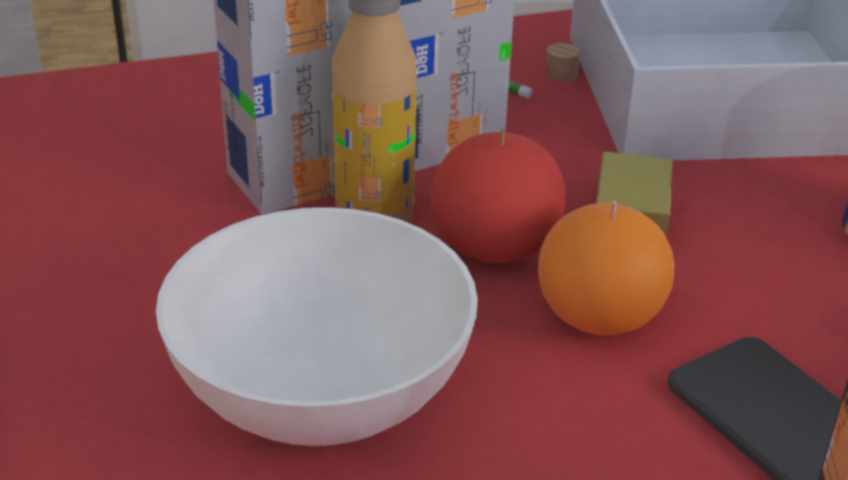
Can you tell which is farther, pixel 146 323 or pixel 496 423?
pixel 146 323

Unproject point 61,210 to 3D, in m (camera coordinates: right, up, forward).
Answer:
(-0.233, 0.019, 0.792)

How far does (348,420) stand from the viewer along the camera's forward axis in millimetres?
570

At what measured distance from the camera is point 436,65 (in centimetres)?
80.1

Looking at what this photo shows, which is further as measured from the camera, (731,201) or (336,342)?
(731,201)

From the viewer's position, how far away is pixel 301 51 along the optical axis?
0.74 m

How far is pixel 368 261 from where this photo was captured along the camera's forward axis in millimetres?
693

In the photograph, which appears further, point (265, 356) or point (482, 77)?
point (482, 77)

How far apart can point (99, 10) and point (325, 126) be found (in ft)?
7.49

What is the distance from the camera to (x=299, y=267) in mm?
694

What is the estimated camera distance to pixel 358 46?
2.333 ft

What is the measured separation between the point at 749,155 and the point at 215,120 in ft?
1.25

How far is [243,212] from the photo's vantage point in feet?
2.61

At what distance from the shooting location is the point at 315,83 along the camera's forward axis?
76.0 cm

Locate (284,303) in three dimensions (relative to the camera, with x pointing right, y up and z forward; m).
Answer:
(-0.078, -0.036, 0.691)

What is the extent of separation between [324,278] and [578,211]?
0.15 meters

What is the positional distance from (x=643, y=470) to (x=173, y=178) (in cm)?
38.1
